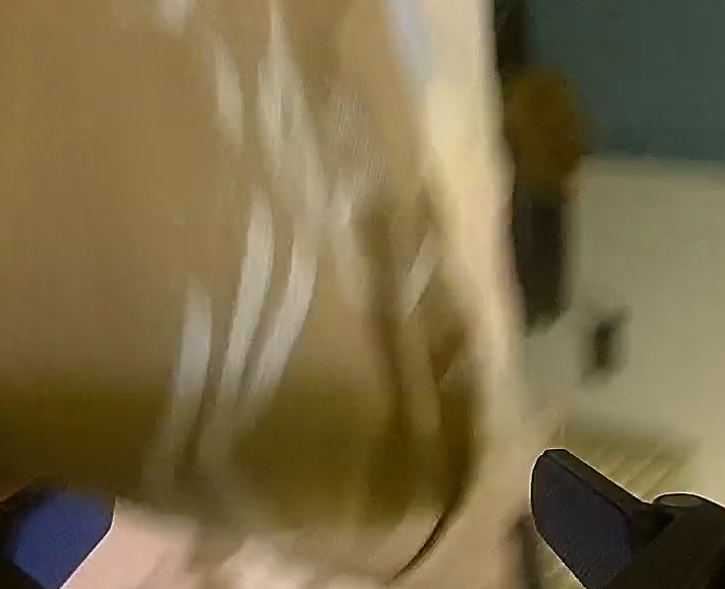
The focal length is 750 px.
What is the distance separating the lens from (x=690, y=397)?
1791 mm

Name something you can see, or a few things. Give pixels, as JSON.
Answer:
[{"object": "tan t-shirt", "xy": [38, 143]}]

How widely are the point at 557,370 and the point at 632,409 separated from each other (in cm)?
22.8

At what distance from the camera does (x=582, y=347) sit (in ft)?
6.325

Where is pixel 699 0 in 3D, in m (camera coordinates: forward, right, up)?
(1.645, 0.862, 0.736)

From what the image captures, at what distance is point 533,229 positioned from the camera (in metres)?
1.943

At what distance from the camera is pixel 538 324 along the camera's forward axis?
1914 millimetres

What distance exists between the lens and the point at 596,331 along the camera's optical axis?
1.941 meters

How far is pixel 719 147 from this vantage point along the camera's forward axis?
80.82 inches

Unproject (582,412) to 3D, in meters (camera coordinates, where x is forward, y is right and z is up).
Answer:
(1.832, 0.563, -0.302)

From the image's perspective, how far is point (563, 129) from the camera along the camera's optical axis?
68.97 inches

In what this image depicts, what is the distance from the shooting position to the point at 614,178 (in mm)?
2210
